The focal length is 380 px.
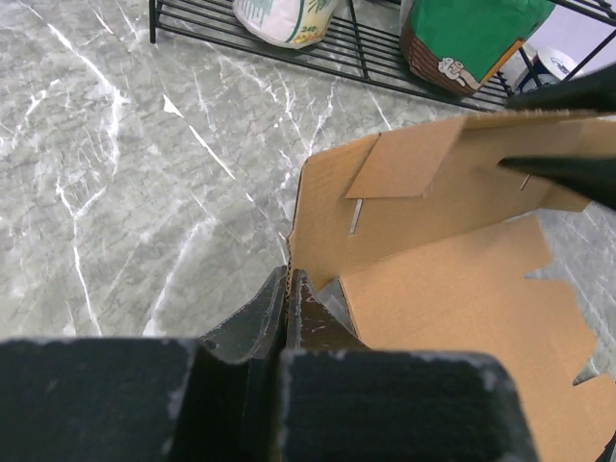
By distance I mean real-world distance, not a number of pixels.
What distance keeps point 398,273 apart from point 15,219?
0.247 metres

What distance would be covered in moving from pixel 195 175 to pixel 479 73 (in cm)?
32.4

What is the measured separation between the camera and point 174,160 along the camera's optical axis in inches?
11.36

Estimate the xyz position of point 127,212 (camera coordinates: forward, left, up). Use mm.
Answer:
(257, 123, 15)

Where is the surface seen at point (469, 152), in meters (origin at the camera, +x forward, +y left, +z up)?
(0.219, -0.095, 0.047)

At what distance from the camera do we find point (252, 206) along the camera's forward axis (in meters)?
0.291

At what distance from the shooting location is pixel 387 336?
0.781ft

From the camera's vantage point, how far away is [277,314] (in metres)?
0.098

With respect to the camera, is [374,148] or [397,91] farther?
[397,91]

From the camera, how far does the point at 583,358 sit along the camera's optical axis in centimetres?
31.4

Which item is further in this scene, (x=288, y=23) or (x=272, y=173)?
(x=288, y=23)

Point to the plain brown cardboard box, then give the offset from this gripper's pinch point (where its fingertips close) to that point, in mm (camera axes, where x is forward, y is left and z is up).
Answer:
[452, 290], offset (128, -114, -24)

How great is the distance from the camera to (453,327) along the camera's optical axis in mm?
266

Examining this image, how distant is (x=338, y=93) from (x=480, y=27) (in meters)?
0.153

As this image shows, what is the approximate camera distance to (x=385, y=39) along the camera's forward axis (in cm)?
46.5

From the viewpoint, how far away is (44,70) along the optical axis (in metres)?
0.290

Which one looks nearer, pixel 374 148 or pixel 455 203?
pixel 374 148

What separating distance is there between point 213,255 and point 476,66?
343 mm
